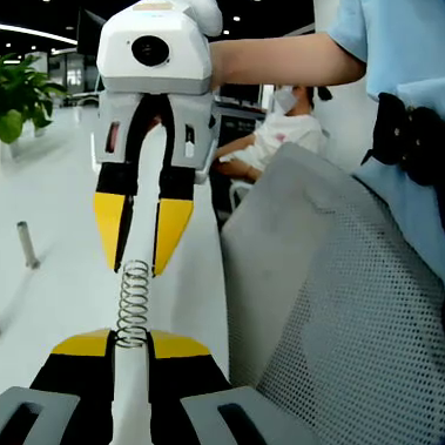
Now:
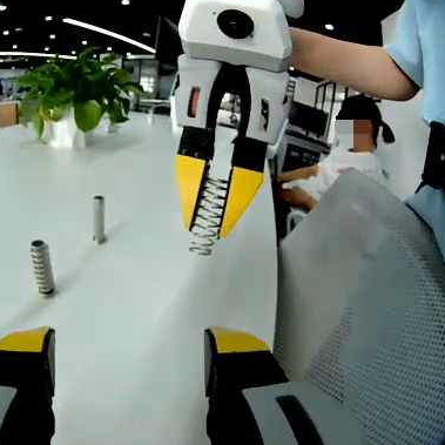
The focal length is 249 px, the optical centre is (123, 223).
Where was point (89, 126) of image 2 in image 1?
[13, 137]
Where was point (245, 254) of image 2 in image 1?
[186, 249]
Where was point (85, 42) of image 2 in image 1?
[8, 45]
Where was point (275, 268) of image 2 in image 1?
[220, 259]
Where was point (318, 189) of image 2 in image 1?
[258, 158]
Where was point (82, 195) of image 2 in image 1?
[12, 214]
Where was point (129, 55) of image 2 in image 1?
[54, 51]
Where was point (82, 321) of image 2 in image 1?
[30, 358]
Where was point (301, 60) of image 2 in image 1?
moved
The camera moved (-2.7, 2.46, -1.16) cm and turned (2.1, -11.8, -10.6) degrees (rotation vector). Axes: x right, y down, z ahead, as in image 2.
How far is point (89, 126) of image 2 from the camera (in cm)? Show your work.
Same point in image 1: (13, 137)
Lens distortion: too large to triangulate
Depth by eye ≈ 61.4 cm
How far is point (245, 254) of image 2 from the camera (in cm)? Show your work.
Same point in image 1: (186, 249)
Lens distortion: too large to triangulate
Depth by eye ≈ 29.6 cm
